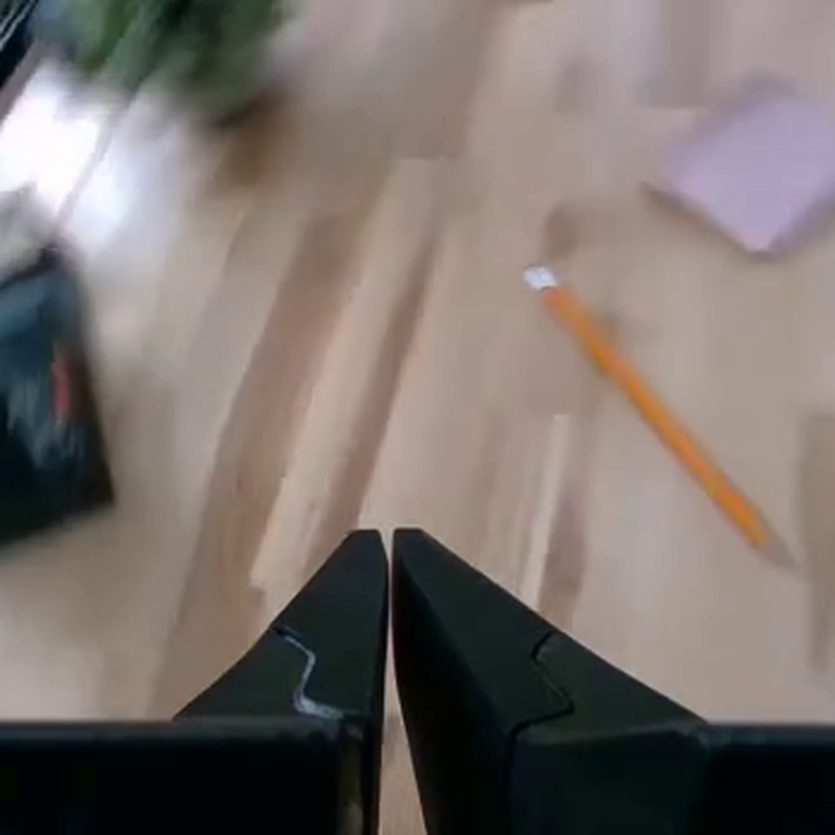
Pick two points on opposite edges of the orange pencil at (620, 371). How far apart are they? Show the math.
Physical size ≈ 19.0 cm
Edge pixels: (531, 267), (785, 565)
Apparent size = √((785 − 531)² + (565 − 267)²) = 392 px
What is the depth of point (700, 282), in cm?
38.4
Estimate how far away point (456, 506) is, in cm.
36.6
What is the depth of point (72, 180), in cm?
55.5
